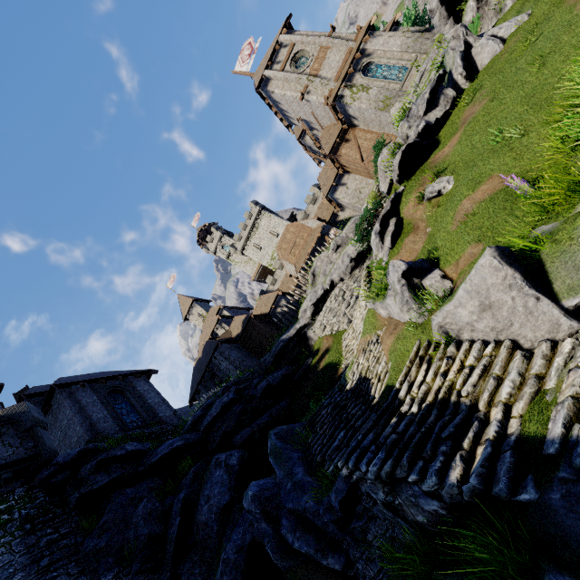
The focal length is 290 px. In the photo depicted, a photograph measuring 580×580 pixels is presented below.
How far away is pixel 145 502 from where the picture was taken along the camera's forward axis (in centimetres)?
1315

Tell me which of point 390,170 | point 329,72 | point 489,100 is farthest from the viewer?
point 329,72

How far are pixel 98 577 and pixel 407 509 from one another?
516 inches

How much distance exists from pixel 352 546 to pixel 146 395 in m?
18.0

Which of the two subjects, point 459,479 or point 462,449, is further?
point 462,449

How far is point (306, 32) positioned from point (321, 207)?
53.8 feet

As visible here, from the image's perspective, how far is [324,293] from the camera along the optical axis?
20781mm

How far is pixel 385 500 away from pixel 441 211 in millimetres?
9193

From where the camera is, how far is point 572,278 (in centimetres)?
474

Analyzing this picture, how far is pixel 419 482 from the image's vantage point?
494cm

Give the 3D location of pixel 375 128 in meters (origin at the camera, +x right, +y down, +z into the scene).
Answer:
(7.54, -14.23, 25.52)

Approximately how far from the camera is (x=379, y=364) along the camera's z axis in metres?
9.83

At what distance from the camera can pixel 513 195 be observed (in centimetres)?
727

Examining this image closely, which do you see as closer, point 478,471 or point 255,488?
point 478,471

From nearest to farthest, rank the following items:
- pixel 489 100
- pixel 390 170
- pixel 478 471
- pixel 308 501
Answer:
pixel 478 471
pixel 308 501
pixel 489 100
pixel 390 170

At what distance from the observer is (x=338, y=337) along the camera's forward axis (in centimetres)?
1895

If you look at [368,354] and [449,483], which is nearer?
[449,483]

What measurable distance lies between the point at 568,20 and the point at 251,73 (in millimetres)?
32790

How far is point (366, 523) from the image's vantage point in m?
6.99

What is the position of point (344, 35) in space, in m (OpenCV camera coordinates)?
(4.72, -21.87, 24.95)

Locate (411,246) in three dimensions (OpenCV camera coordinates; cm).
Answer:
(480, -169, 1141)

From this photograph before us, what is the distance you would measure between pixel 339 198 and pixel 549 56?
21.8 m

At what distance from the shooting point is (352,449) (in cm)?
668
